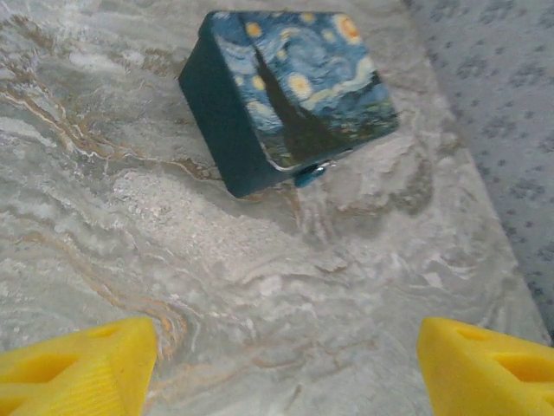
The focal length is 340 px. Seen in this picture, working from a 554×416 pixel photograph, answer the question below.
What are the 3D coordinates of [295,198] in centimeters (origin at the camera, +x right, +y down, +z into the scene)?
(1.4, -1.0, 33.7)

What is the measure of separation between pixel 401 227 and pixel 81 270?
0.338m

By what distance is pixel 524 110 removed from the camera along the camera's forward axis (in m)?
0.547

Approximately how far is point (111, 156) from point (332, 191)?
217mm

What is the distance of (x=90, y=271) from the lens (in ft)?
0.739

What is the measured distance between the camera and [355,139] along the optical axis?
292mm

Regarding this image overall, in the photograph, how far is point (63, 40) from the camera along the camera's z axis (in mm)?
256

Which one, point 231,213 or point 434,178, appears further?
point 434,178

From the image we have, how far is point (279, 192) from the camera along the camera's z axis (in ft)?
1.074

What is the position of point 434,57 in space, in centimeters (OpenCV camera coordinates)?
(28.6, -28.2, 63.1)

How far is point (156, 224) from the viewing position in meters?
0.257

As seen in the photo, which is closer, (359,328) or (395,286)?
(359,328)

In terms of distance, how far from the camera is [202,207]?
281 mm

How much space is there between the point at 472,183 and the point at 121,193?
51.4cm

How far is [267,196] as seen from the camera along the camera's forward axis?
31.9cm

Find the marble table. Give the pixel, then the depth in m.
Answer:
[174, 261], 0.257 m

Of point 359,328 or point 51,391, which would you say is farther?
point 359,328

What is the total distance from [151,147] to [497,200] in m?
0.605
